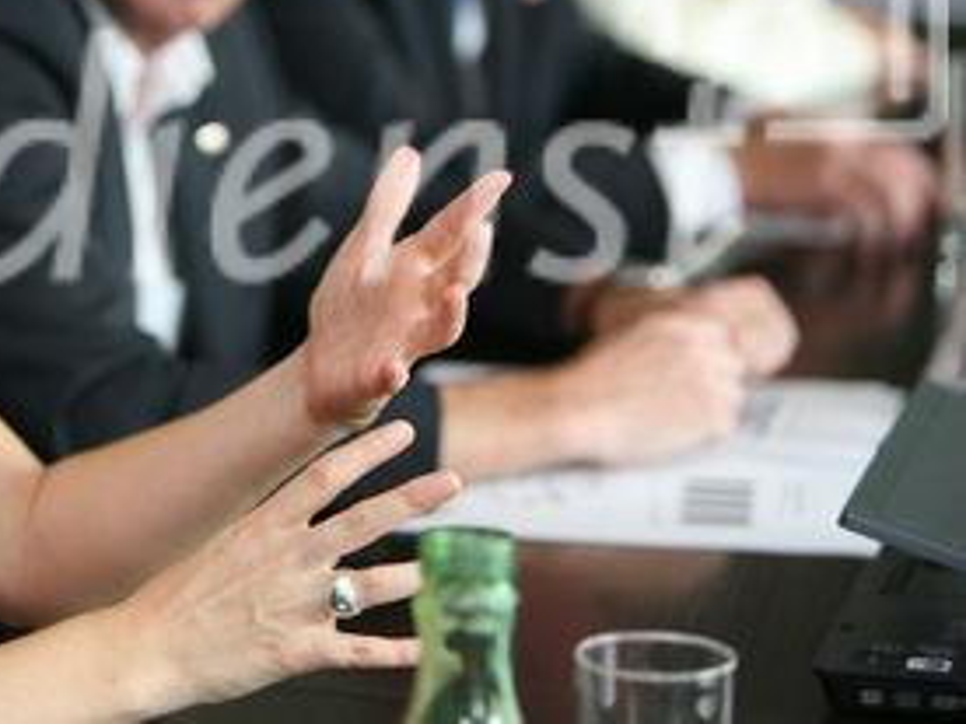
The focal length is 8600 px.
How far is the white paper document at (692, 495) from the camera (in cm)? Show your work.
Edges: (412, 526), (877, 547)
True size ~ 21.8 cm
Size in pixels = sqrt((877 - 412)**2 + (547 - 526)**2) = 465 px
Distance from the camera = focal length * true size / size in pixels = 8600 * 21.8 / 465 = 403.2 cm
